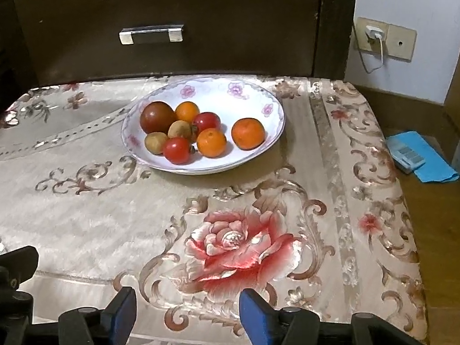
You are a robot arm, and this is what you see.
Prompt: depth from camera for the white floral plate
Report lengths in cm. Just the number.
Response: 37.4

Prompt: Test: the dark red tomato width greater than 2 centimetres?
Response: yes

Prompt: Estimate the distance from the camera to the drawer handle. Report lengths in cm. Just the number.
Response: 39.6

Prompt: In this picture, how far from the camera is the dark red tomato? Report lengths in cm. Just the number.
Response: 34.6

